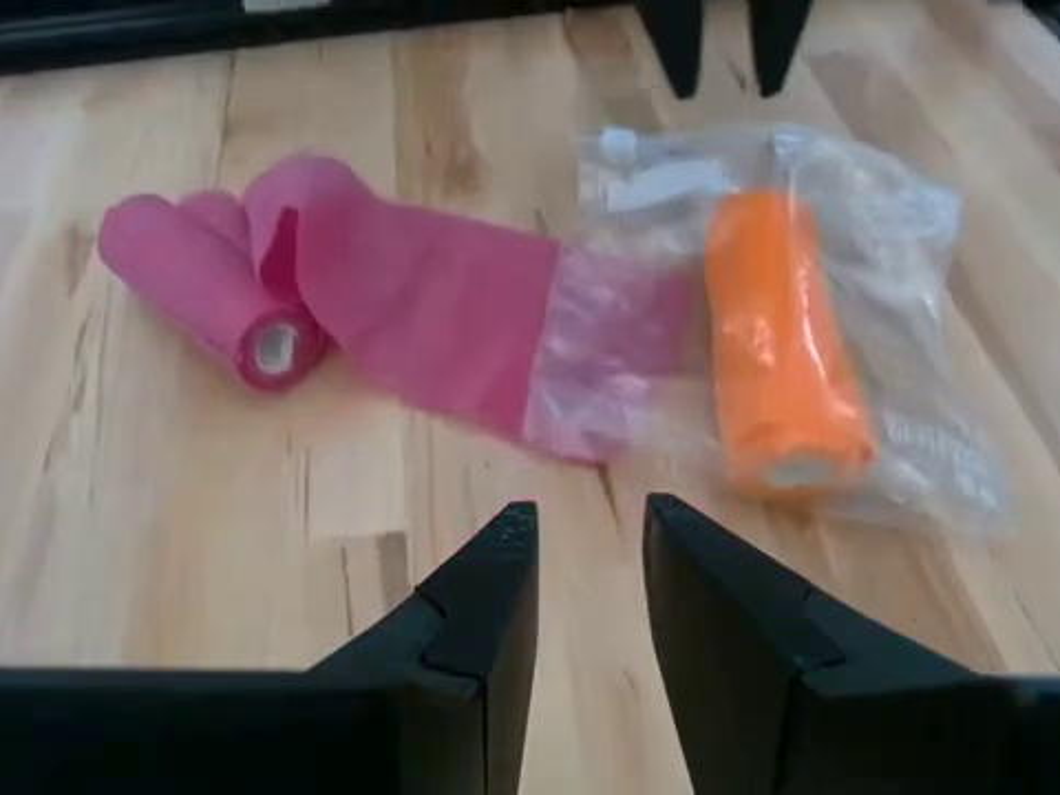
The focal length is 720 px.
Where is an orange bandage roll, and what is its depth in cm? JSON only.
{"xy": [785, 343], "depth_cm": 22.9}
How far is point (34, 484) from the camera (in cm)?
25.6
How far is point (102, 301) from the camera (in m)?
0.307
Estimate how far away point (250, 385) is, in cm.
26.0
